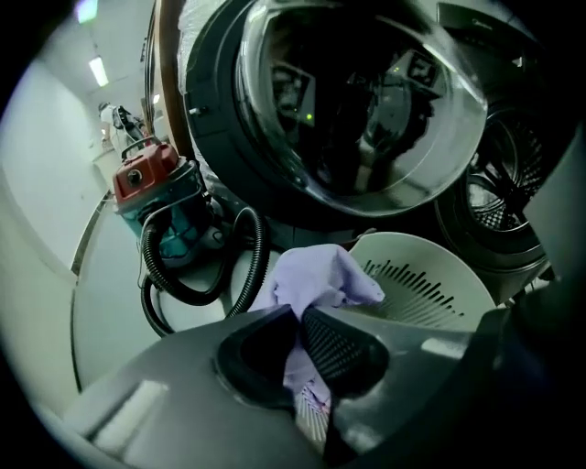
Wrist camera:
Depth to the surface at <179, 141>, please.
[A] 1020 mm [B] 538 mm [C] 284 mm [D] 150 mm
[B]

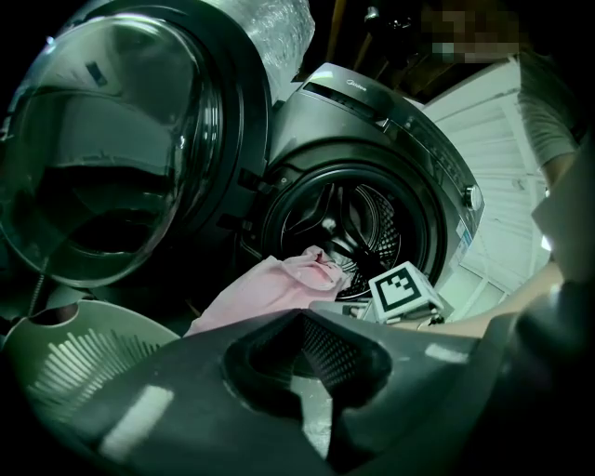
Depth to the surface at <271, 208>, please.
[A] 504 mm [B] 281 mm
[B]

